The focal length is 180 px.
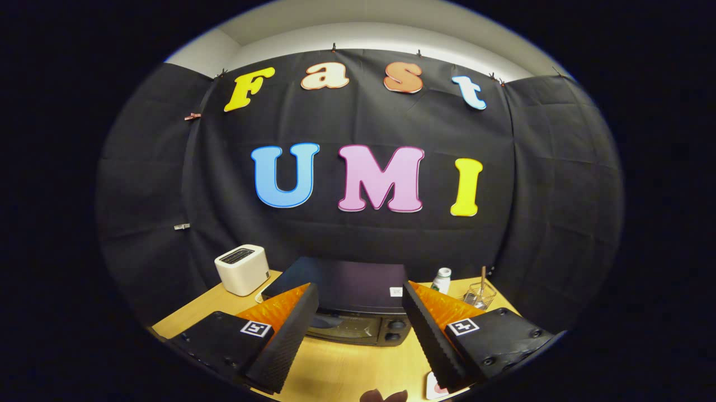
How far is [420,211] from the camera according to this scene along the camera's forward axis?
0.77 m

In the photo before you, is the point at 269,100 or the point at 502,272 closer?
the point at 269,100

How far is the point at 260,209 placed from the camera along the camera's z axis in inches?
29.69

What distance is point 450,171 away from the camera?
2.410ft

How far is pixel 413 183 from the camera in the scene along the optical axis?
29.12 inches

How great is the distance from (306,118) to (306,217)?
19.53 inches

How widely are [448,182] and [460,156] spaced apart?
155mm

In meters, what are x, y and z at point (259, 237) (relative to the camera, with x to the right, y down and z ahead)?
(-0.496, 0.158, 0.775)

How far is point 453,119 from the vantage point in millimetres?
685

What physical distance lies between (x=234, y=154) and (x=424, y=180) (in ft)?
2.95

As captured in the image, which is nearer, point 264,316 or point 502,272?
point 264,316

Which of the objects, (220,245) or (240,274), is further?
(220,245)

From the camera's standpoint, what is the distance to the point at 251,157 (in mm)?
701

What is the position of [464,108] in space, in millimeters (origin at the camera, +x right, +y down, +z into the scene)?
(501, -566, 671)

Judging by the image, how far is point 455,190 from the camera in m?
0.75

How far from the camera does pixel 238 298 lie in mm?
497

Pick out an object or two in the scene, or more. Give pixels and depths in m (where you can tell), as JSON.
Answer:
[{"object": "black toaster oven", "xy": [346, 290], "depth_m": 0.389}, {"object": "white pop-up toaster", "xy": [242, 269], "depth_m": 0.516}, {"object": "wooden table", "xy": [335, 369]}]

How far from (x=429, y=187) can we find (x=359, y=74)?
688 millimetres
